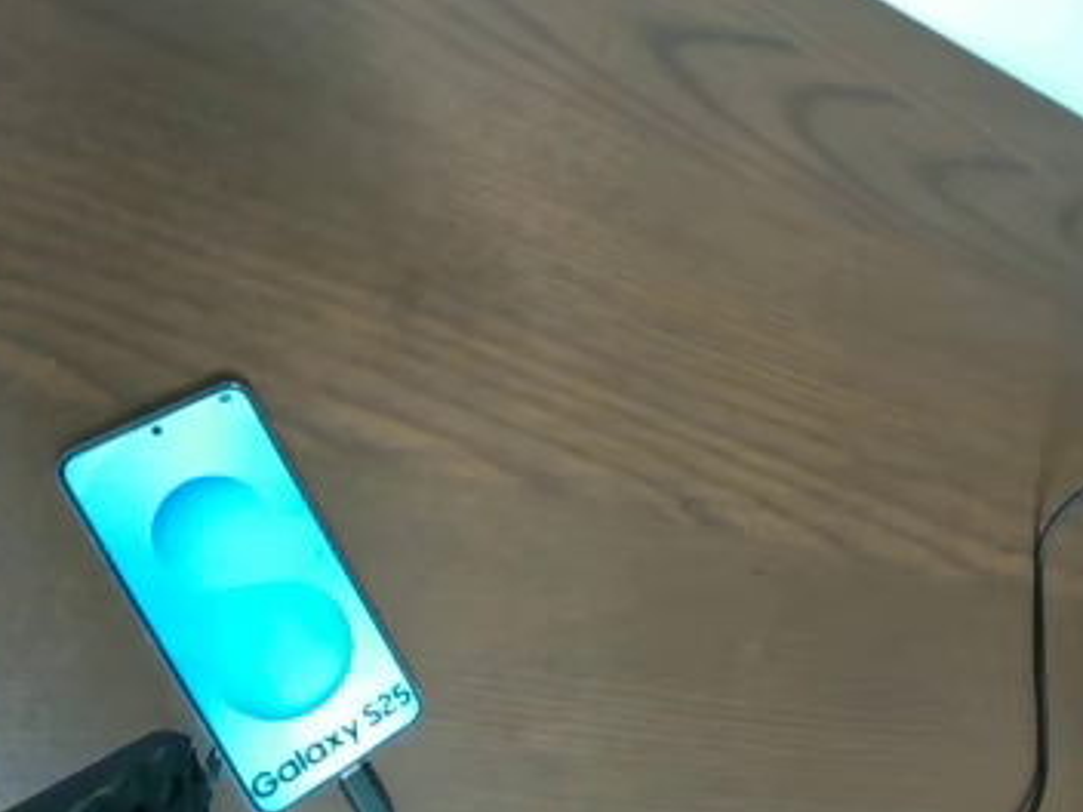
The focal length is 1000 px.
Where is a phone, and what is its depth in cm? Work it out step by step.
Location: (198, 512)
Opposite edges: (144, 415), (343, 766)
Apparent span = sqrt((343 - 144)**2 + (766 - 415)**2) = 403 px
True span ~ 14.4 cm
Depth = focal length * true span / apparent span = 1000 * 14.4 / 403 = 35.7 cm
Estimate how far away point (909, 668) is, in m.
0.54
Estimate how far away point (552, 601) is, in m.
0.43
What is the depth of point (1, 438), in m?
0.33
